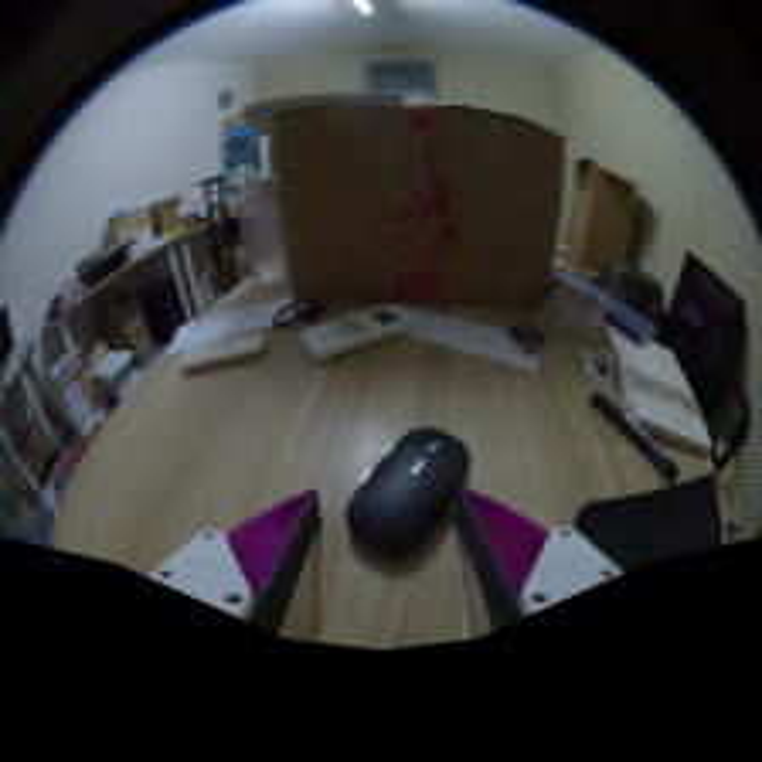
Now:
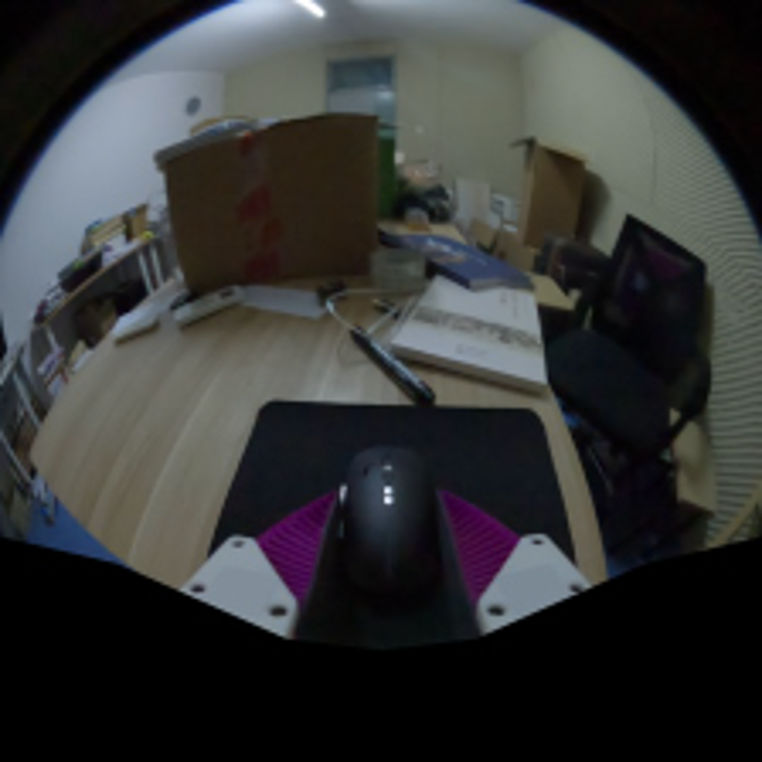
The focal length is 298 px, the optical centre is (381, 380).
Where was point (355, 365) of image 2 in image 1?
[613, 442]
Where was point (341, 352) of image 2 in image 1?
[594, 424]
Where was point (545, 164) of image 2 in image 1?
[602, 187]
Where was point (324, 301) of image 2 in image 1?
[530, 347]
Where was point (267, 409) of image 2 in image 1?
[585, 517]
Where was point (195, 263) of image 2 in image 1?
[315, 265]
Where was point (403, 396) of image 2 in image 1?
[658, 475]
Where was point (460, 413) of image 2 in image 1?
[691, 483]
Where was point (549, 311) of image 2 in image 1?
hidden
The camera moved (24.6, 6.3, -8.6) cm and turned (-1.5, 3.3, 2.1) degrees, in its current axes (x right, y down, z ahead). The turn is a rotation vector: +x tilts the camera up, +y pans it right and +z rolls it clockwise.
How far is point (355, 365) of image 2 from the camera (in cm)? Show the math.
In image 1: (613, 442)
Lens distortion: too large to triangulate
Depth ≈ 32.0 cm
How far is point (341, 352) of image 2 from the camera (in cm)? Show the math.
In image 1: (594, 424)
Lens distortion: too large to triangulate
Depth ≈ 33.9 cm
